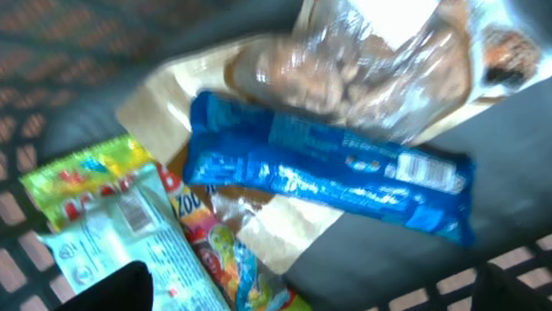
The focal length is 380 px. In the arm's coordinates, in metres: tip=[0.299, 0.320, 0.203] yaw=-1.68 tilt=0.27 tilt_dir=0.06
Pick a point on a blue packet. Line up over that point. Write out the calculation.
Blue packet: at (273, 152)
Spot straight below the gripper: (316, 160)
Gap right in the image ≈ -0.027 m
Gap up in the image ≈ 0.005 m
Image right, in the arm's axes = (cos(yaw), sin(yaw)) = (cos(-1.68), sin(-1.68)) = (-0.109, -0.994)
Image up, in the arm's axes = (-sin(yaw), cos(yaw)) = (0.994, -0.109)
Move = gap right × image right + gap up × image up = -0.027 × (-0.109, -0.994) + 0.005 × (0.994, -0.109) = (0.008, 0.026) m
Goal = tip + move = (0.299, 0.320) + (0.008, 0.026) = (0.307, 0.346) m
Distance to move = √(0.008² + 0.026²) = 0.027 m
Already lined up (within 0.02 m)? 0.027 ≥ 0.02, so no
